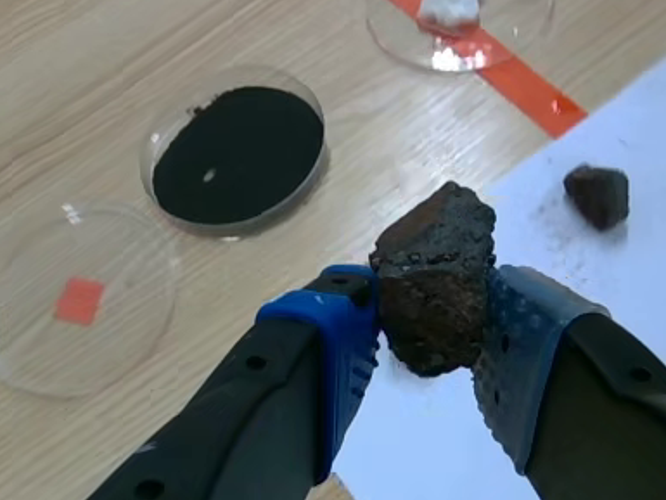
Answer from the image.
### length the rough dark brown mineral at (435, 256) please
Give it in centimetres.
3.9 centimeters

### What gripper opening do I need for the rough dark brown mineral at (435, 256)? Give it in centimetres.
2.1 centimeters

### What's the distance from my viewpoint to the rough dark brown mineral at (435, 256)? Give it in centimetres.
13.6 centimeters

